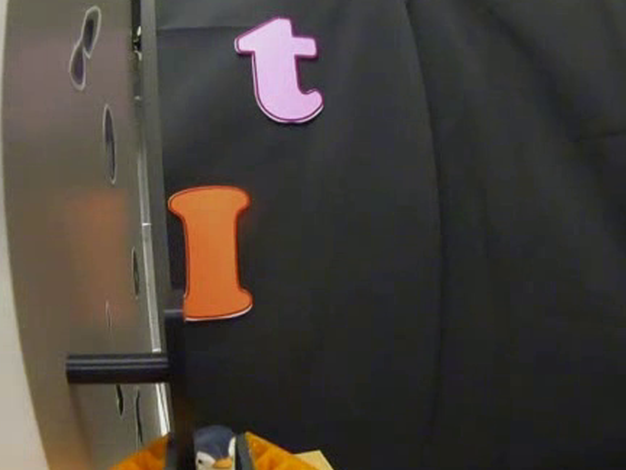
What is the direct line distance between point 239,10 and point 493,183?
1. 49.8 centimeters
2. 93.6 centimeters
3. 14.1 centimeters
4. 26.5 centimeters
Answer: 1
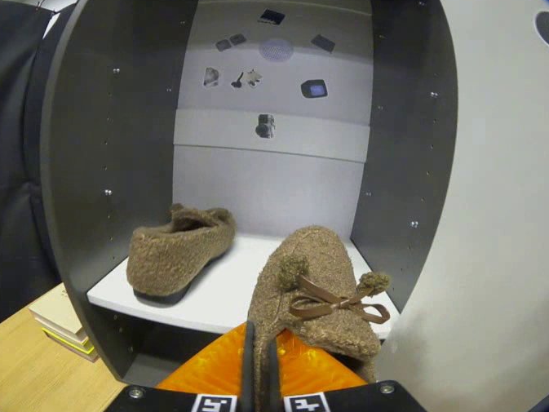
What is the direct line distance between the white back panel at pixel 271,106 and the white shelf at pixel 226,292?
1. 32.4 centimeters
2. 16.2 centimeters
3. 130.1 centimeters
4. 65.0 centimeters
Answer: 1
